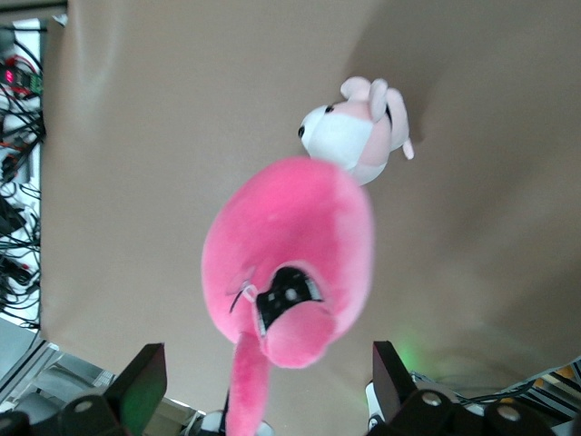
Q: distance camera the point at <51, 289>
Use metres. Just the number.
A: 1.040
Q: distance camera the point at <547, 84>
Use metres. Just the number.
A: 0.467
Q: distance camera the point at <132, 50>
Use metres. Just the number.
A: 0.560
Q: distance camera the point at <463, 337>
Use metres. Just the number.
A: 0.782
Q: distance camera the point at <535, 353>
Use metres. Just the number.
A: 0.765
